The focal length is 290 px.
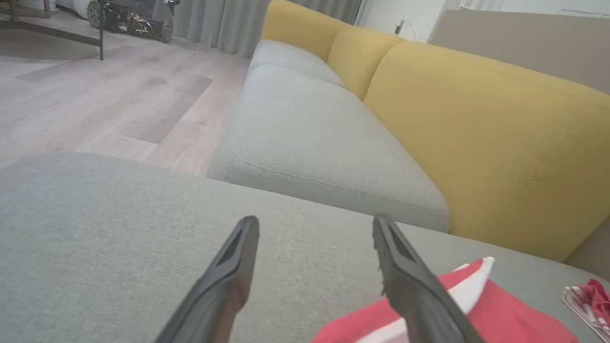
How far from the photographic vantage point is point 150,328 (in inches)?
7.83

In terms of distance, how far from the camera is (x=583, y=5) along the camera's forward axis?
1144mm

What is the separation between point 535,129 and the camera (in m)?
0.591

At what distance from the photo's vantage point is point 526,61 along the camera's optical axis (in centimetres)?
103.9

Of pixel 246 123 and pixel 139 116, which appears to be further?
pixel 139 116

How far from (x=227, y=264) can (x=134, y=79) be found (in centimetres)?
199.6

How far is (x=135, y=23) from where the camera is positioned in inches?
106.23

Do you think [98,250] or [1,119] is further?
[1,119]

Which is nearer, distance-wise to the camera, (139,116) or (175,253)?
(175,253)

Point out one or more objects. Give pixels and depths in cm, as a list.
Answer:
- garment (505, 328): 26.9 cm

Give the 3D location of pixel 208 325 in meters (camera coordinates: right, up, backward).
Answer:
(-0.022, -0.034, -0.062)

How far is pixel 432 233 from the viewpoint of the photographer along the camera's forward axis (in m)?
0.463

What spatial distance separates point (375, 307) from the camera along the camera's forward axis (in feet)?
0.720

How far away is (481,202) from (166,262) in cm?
67.6

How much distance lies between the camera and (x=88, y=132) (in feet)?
3.612

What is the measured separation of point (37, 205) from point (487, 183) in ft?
2.562

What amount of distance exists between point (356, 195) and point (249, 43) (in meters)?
3.311

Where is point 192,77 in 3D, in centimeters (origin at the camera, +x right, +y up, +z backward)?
(-79.9, 66.3, -214.9)
